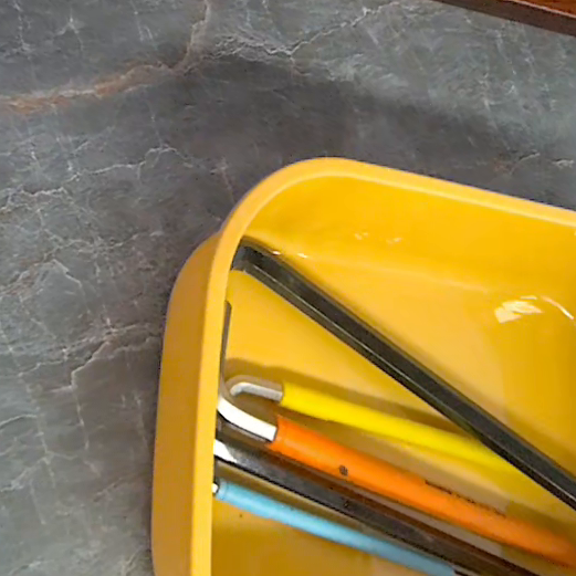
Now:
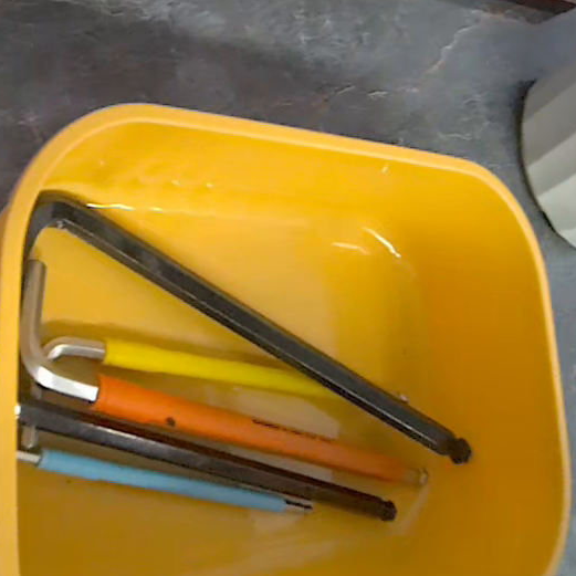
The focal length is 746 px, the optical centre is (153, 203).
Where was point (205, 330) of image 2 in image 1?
[380, 385]
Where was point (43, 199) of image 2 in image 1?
[241, 243]
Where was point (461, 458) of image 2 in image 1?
out of view
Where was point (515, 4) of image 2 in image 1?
out of view
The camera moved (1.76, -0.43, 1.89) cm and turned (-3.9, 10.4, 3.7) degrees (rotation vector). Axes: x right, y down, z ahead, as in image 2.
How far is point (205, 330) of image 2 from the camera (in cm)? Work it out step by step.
Same point in image 1: (380, 385)
Lens distortion: small, but non-square pixels can throw off triangulation
Estimated depth ≈ 29.6 cm
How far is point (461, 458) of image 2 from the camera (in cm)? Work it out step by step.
Same point in image 1: out of view, so can't triangulate
Estimated depth ≈ 31.4 cm
